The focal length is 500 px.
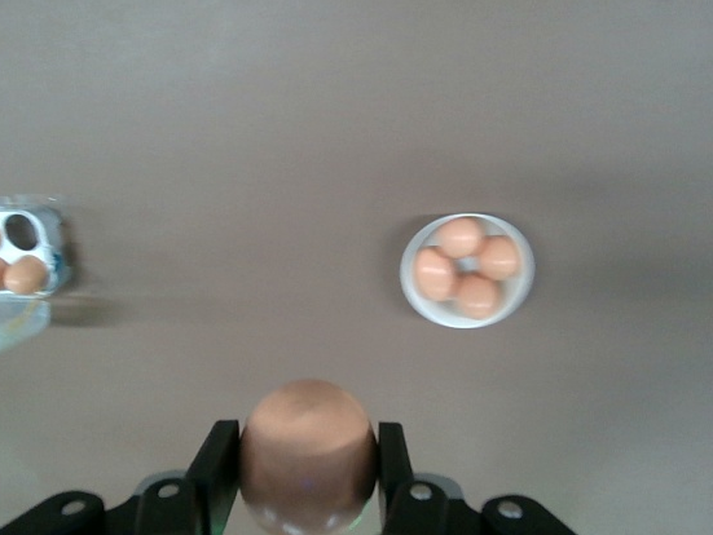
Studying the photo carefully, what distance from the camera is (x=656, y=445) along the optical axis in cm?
59.7

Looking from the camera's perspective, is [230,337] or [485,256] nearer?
[485,256]

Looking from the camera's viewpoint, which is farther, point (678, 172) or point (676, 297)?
point (676, 297)

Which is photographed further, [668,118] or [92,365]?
[92,365]

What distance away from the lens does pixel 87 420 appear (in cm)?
64.4

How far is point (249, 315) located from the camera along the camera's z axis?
0.573m

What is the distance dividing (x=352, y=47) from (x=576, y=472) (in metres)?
0.557

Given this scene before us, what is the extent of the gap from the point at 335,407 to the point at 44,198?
0.523 m

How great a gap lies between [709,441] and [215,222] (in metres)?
0.620

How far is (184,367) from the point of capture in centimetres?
60.5

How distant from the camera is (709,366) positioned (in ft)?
1.821

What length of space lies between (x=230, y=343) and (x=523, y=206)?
359 mm

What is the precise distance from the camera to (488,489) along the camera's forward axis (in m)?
0.640

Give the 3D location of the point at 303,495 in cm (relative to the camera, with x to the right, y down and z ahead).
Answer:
(-1.5, 6.5, 14.1)

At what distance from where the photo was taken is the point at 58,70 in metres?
0.488

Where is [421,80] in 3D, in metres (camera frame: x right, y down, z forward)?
(0.060, -0.175, 0.470)

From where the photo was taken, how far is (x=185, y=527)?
10.2 centimetres
